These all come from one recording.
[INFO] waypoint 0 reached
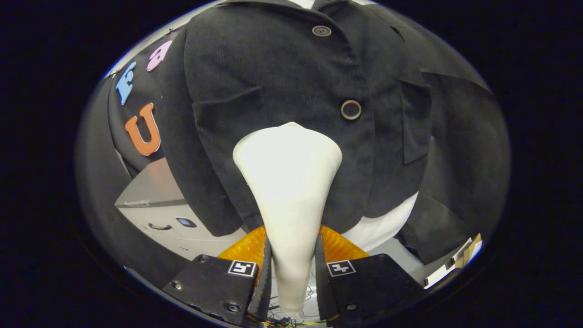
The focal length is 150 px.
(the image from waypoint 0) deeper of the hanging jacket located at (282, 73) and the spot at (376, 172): the spot at (376, 172)
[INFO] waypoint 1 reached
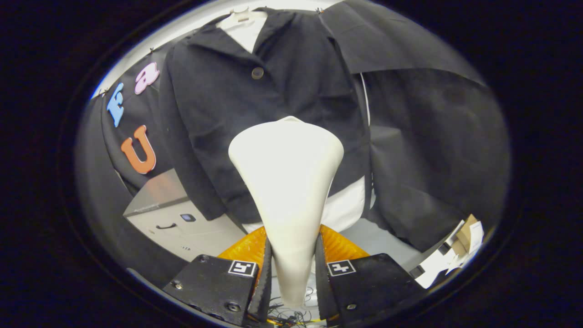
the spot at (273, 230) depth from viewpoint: 0.108 metres
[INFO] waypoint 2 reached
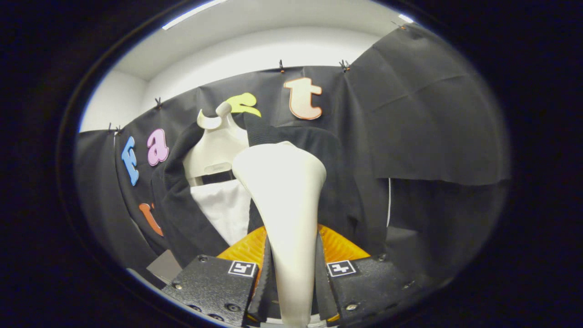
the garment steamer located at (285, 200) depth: 0.114 metres
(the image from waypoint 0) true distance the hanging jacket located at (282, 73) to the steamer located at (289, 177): 0.111 metres
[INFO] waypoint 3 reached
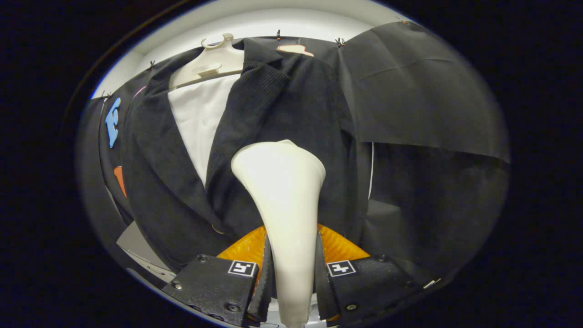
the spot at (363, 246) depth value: 0.771 metres
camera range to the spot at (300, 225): 0.107 metres
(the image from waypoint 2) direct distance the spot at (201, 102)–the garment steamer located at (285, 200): 0.782 metres
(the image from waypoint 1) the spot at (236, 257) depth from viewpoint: 0.076 metres
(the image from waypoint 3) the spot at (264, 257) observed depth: 0.080 metres
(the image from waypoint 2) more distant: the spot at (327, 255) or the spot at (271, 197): the spot at (271, 197)
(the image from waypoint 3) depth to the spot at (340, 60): 0.567 metres
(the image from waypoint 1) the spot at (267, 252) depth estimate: 0.089 metres
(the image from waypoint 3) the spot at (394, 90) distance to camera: 0.394 metres
